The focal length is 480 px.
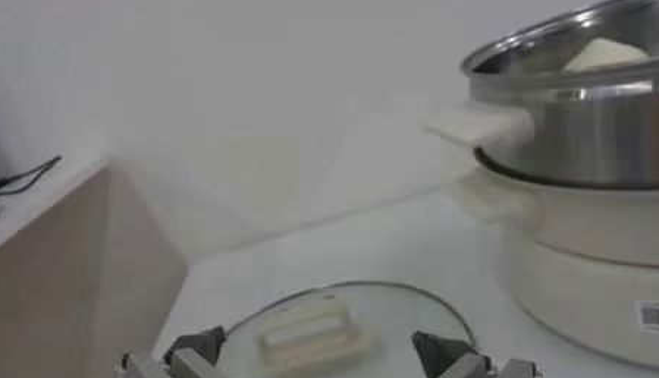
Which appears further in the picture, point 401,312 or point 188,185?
point 188,185

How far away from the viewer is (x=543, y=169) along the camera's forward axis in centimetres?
33.1

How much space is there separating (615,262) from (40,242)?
0.793 meters

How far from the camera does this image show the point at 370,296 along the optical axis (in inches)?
20.72

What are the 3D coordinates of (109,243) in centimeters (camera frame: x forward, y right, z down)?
(76.2, -36.0, 9.0)

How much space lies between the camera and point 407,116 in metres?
0.705

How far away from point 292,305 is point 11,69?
0.536 m

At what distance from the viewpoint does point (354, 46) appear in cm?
67.5

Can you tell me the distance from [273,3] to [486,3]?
0.280 metres

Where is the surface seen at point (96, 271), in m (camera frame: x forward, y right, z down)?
(0.777, -0.391, 0.138)

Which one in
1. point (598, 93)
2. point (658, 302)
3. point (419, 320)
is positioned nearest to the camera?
point (598, 93)

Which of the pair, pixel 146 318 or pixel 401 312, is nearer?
pixel 401 312

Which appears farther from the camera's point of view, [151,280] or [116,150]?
[151,280]

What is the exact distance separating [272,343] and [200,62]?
427 millimetres

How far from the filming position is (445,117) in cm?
37.5

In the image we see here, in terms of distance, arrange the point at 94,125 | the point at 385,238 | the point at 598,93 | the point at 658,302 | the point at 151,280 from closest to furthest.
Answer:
the point at 598,93 → the point at 658,302 → the point at 385,238 → the point at 94,125 → the point at 151,280

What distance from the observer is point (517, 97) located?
326 mm

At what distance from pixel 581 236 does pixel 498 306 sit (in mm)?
148

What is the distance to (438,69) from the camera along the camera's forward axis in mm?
685

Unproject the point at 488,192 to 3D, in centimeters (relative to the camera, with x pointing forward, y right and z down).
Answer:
(38.1, 12.2, 0.3)

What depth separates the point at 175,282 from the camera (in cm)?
78.6

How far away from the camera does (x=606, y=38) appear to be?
1.565 ft

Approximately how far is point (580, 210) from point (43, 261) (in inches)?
31.04
